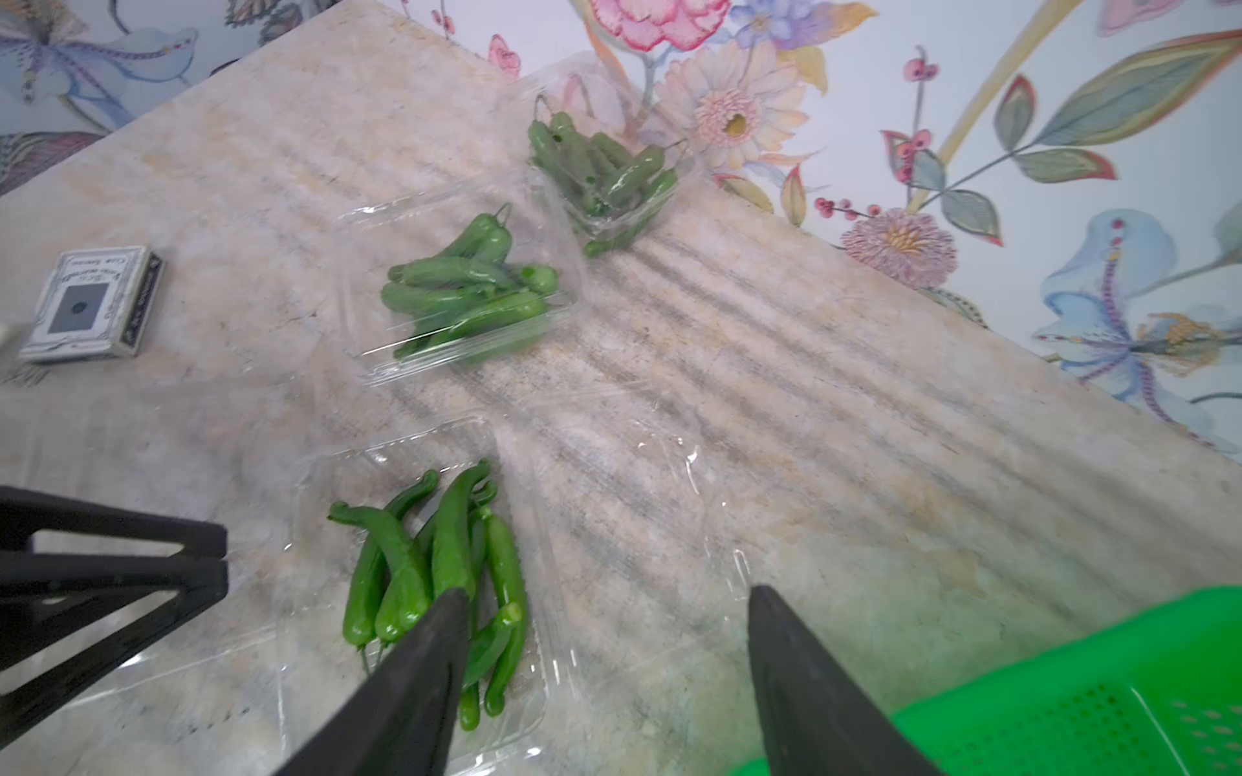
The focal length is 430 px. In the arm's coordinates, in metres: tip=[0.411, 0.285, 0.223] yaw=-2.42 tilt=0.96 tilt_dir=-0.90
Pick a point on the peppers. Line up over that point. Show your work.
Peppers: at (431, 577)
Where the gripper would land: (583, 621)
Gap right in the image ≈ -0.086 m
Gap up in the image ≈ 0.019 m
Image right, in the arm's axes = (cos(yaw), sin(yaw)) = (cos(-2.42), sin(-2.42)) = (-0.751, -0.661)
Image up, in the arm's axes = (-sin(yaw), cos(yaw)) = (0.661, -0.751)
Move = gap right · image right + gap up · image up = -0.086 · (-0.751, -0.661) + 0.019 · (0.661, -0.751) = (0.077, 0.043) m
New position = tip + move = (0.411, 0.285) + (0.077, 0.043) = (0.488, 0.328) m
Distance to move = √(0.077² + 0.043²) = 0.088 m
Lined up before moving (within 0.02 m)? 0.088 ≥ 0.02, so no
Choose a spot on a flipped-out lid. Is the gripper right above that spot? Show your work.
Flipped-out lid: at (638, 483)
Where the gripper would land: (583, 621)
Gap right in the image ≈ 0.038 m
Gap up in the image ≈ 0.084 m
Image right, in the arm's axes = (cos(yaw), sin(yaw)) = (cos(-2.42), sin(-2.42)) = (-0.751, -0.661)
Image up, in the arm's axes = (-sin(yaw), cos(yaw)) = (0.661, -0.751)
Move = gap right · image right + gap up · image up = 0.038 · (-0.751, -0.661) + 0.084 · (0.661, -0.751) = (0.027, -0.088) m
New position = tip + move = (0.411, 0.285) + (0.027, -0.088) = (0.438, 0.197) m
Distance to move = √(0.027² + (-0.088)²) = 0.092 m
Lined up (within 0.02 m)? 0.092 ≥ 0.02, so no
